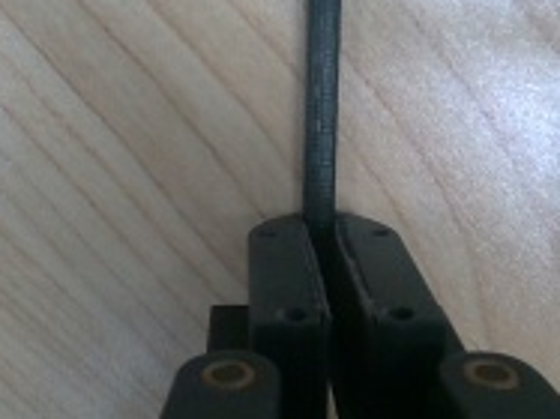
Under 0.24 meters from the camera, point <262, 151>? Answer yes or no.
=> yes
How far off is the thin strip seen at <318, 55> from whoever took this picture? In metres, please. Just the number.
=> 0.10
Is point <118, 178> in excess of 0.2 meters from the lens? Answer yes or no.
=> no
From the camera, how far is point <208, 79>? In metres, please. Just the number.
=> 0.10
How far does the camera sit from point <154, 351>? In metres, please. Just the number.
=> 0.11
